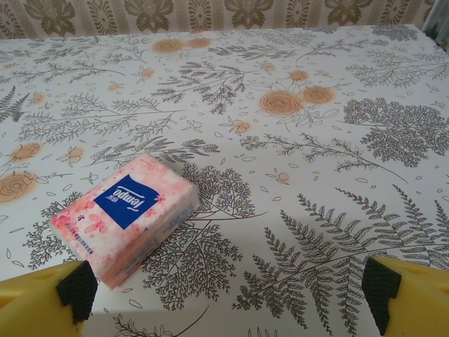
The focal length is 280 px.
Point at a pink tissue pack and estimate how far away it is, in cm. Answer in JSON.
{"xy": [126, 219], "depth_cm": 15.8}
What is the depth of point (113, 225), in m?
0.15
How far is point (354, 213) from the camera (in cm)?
18.9
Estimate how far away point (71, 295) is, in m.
0.08
